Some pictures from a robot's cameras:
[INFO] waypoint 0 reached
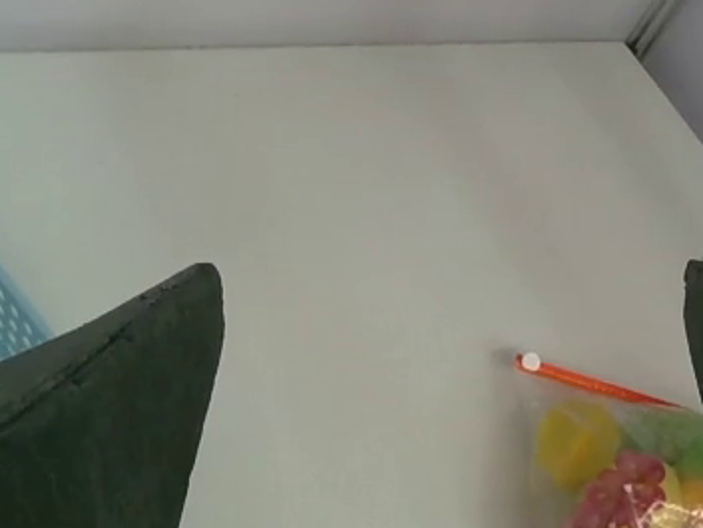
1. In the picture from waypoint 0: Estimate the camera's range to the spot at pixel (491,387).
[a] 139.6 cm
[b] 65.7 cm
b
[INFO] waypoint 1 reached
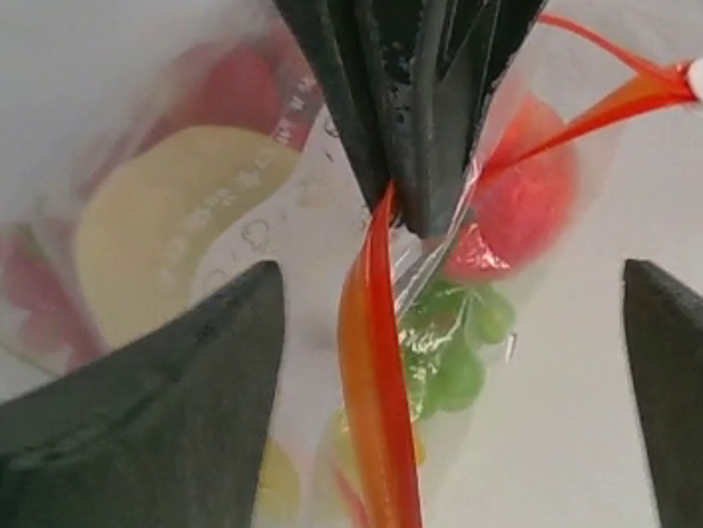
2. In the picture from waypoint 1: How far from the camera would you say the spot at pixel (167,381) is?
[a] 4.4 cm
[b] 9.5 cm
b
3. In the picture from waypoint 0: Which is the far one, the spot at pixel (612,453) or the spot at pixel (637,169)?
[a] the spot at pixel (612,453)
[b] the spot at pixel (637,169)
b
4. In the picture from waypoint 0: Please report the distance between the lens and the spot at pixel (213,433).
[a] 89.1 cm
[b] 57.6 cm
b
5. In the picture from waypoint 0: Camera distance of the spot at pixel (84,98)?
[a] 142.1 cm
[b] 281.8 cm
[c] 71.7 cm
c
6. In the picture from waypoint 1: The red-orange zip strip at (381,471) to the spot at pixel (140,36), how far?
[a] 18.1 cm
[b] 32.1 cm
b
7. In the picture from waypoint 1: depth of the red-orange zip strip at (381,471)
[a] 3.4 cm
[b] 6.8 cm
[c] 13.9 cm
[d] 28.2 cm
c
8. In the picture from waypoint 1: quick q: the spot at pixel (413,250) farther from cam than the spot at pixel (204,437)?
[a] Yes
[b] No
a
